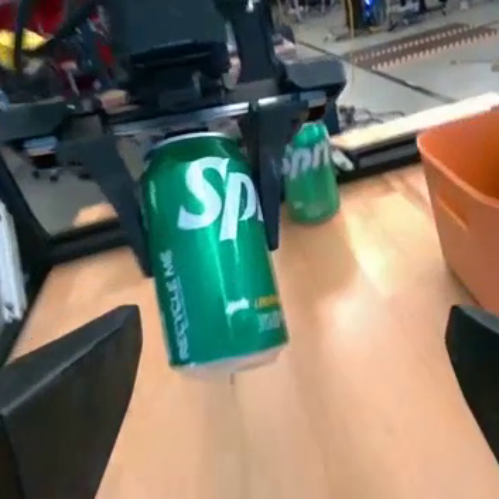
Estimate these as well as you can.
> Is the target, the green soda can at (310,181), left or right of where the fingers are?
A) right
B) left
A
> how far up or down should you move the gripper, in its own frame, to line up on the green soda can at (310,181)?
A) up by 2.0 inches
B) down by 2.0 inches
B
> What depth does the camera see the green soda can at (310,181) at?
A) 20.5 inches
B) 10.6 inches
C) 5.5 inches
A
